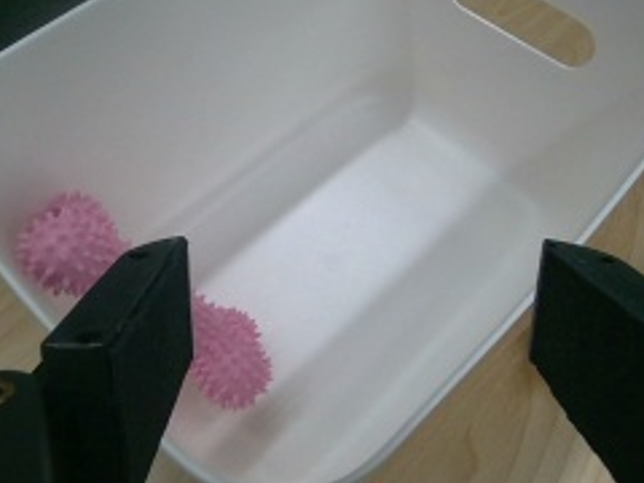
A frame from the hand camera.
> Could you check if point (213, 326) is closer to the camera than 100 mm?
No
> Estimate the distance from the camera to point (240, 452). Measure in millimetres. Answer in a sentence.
Point (240, 452) lies at roughly 272 mm from the camera.
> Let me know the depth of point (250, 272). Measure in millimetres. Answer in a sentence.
From the lens, point (250, 272) is about 317 mm away.
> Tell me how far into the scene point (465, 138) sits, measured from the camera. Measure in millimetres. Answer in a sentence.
The photo places point (465, 138) at a depth of 360 mm.
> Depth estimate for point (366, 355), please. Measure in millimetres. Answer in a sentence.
Looking through the camera, point (366, 355) is about 299 mm away.
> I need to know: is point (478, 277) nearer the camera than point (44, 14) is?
Yes
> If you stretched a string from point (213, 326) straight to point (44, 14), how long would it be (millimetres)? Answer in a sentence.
The Euclidean distance from point (213, 326) to point (44, 14) measures 1392 mm.
